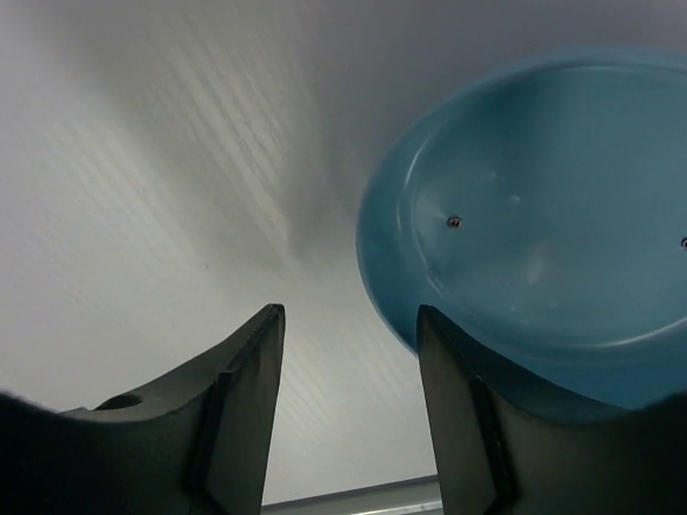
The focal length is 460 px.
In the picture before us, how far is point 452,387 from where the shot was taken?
0.10 meters

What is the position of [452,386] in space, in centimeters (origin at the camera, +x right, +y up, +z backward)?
(2.3, -2.7, -9.7)

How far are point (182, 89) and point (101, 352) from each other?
126 millimetres

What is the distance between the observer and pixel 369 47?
0.12m

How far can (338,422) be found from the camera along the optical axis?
220mm

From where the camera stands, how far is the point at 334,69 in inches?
4.74

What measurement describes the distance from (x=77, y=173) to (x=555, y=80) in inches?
5.50

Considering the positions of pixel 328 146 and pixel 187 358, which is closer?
pixel 328 146

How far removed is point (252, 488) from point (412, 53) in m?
0.11

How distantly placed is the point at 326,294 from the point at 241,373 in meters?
0.08

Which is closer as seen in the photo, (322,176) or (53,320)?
(322,176)

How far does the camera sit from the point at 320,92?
0.12 meters

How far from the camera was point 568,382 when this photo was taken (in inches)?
5.89

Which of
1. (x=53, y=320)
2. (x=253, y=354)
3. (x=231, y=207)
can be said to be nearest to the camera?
(x=253, y=354)

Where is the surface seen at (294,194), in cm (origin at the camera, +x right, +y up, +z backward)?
(-1.5, 2.0, -14.4)

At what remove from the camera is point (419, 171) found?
12.9cm

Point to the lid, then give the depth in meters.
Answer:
(562, 241), 0.137 meters

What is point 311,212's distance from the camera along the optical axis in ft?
0.49
